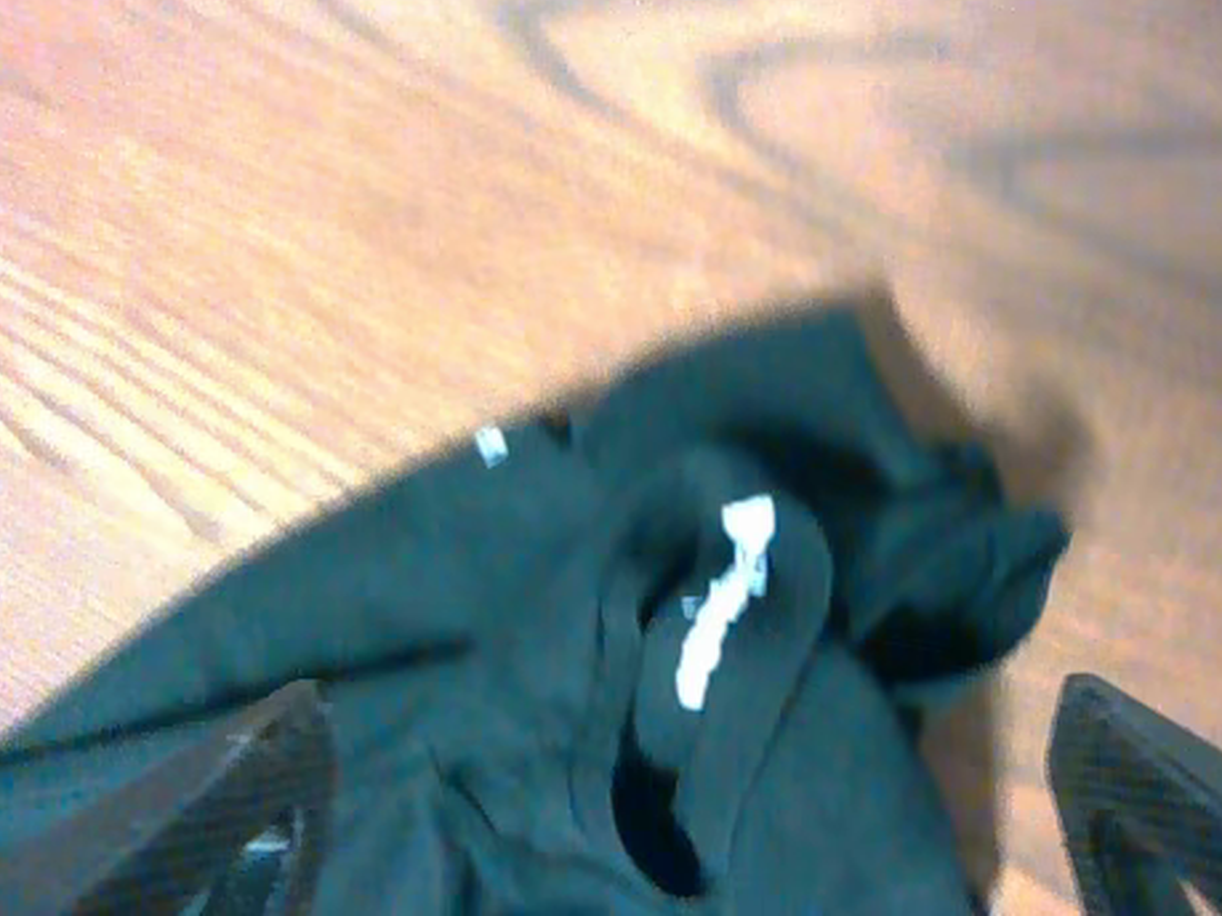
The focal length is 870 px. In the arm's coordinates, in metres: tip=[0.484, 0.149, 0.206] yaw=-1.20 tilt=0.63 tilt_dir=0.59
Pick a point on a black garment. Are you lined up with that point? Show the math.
Black garment: at (472, 600)
Going straight down, the gripper lands at: (786, 642)
Gap right in the image ≈ -0.115 m
Gap up in the image ≈ 0.014 m
Image right, in the arm's axes = (cos(yaw), sin(yaw)) = (cos(-1.20), sin(-1.20)) = (0.362, -0.932)
Image up, in the arm's axes = (-sin(yaw), cos(yaw)) = (0.932, 0.362)
Move = gap right * image right + gap up * image up = -0.115 * (0.362, -0.932) + 0.014 * (0.932, 0.362) = (-0.029, 0.112) m
Goal = tip + move = (0.484, 0.149) + (-0.029, 0.112) = (0.455, 0.261) m
Length of the move = sqrt((-0.029)^2 + 0.112^2) = 0.116 m
Lined up (within 0.02 m)? 0.116 >= 0.02, so no
